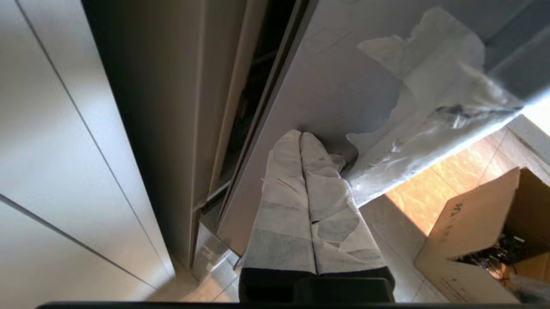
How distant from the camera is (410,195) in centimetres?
142.3

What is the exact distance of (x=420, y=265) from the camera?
1199 millimetres

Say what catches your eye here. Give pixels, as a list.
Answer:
- torn white tape (429,95)

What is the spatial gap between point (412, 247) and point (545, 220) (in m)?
0.492

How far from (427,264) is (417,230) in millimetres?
223

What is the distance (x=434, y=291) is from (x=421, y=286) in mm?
63

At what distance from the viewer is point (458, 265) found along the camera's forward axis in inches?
38.87

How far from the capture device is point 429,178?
1.498 m

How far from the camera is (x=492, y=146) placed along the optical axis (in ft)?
5.520

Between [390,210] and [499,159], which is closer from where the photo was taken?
[390,210]

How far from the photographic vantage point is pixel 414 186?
1452mm

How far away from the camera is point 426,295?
3.880 ft

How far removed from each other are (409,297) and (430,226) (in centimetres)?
37.7

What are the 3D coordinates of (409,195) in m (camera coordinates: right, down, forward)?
(0.703, 0.199, 1.422)

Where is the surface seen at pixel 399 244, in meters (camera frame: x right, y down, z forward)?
(0.586, 0.405, 1.278)

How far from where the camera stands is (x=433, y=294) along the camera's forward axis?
1.192 metres

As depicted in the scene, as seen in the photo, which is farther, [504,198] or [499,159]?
[499,159]
